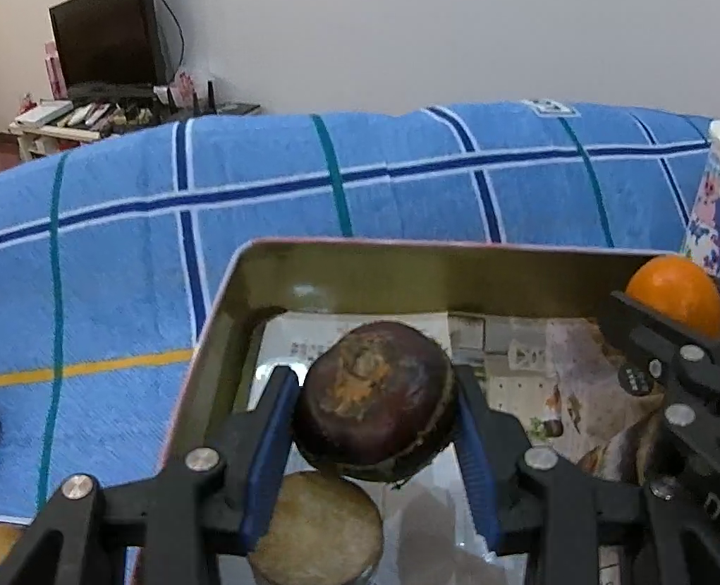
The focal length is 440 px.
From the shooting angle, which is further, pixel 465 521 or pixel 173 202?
pixel 173 202

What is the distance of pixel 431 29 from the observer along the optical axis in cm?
98.7

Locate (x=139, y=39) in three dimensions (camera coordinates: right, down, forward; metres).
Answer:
(-0.826, -0.914, 1.237)

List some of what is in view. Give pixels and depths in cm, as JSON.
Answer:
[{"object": "blue checked cloth", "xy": [384, 182], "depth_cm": 21.2}, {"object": "metal tin", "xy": [314, 274], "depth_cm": 17.5}, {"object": "dark brown-purple fruit", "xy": [374, 401], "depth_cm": 9.8}]

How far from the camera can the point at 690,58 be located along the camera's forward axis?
705mm

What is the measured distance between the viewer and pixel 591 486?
6.7 cm

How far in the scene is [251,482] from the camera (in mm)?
74

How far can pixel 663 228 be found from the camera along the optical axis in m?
0.232

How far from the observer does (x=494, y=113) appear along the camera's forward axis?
23.5cm

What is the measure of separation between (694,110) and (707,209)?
3.237ft

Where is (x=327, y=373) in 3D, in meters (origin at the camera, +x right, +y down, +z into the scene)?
(-0.008, 0.020, 0.105)

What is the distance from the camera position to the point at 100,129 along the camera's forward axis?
1304 mm

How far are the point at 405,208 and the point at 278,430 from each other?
14.5cm

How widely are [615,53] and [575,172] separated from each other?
922 mm

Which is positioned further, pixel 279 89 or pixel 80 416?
pixel 279 89

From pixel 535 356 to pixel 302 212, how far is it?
0.420 feet

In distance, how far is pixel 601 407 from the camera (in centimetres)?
15.6
